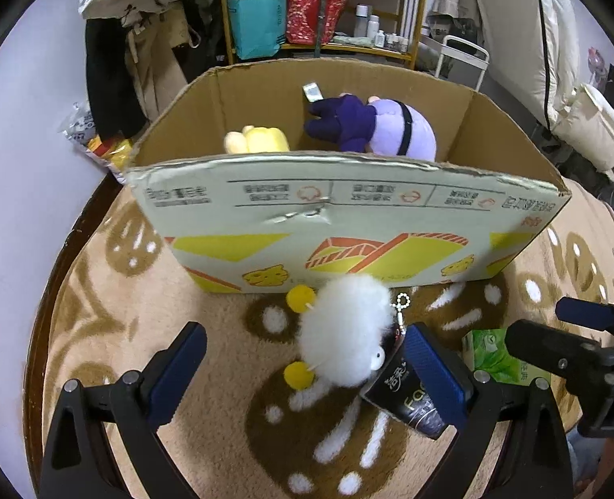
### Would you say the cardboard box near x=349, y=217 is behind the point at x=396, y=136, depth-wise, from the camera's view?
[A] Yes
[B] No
[B] No

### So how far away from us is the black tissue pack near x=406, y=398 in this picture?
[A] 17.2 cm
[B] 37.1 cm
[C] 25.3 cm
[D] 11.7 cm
[D] 11.7 cm

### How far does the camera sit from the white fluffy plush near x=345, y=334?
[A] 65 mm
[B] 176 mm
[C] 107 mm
[C] 107 mm

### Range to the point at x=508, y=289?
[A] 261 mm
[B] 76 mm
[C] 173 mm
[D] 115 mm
[C] 173 mm

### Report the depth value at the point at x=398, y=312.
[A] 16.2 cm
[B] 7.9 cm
[A] 16.2 cm

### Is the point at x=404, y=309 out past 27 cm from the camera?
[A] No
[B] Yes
[A] No

